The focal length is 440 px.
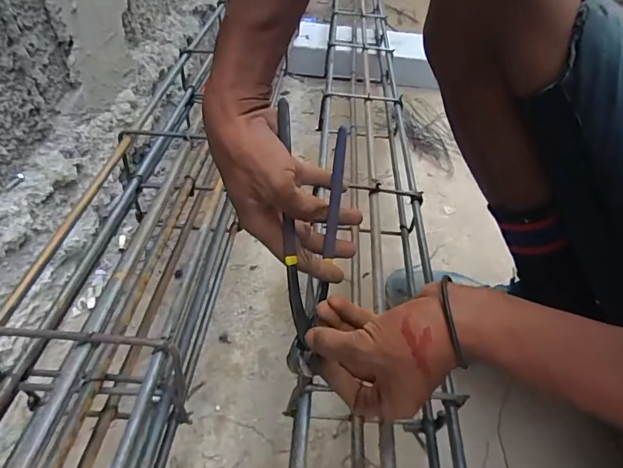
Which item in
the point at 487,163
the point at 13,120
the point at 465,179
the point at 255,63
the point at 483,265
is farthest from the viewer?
the point at 465,179

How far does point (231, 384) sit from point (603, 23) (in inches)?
19.78

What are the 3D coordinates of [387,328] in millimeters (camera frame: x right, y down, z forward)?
(50, 61, 286)

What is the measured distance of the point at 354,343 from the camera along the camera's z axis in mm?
295

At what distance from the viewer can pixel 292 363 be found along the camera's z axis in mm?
342

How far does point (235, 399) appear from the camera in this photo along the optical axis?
50.3cm

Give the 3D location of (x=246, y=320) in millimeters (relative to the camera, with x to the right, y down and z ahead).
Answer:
(-87, 115, 587)

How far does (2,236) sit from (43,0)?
0.894ft

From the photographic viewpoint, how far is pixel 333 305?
0.341 metres

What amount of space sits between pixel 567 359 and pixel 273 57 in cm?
27.5

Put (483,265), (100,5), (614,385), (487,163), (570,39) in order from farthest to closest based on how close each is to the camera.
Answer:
(483,265) > (100,5) > (487,163) > (570,39) > (614,385)

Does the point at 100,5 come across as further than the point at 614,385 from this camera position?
Yes

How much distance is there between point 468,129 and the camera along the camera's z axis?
1.379ft

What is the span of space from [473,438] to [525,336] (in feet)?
0.936

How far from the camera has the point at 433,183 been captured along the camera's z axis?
83.4 cm

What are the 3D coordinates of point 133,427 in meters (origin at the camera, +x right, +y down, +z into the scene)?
(-0.108, 0.117, 0.268)

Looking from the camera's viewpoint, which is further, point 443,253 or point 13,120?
point 443,253

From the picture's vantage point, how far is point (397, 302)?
1.883 ft

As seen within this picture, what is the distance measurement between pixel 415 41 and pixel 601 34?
0.911m

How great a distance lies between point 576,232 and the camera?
43.2 cm

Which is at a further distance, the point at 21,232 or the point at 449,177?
the point at 449,177

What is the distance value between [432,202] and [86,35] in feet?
1.938

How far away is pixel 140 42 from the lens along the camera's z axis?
750 millimetres
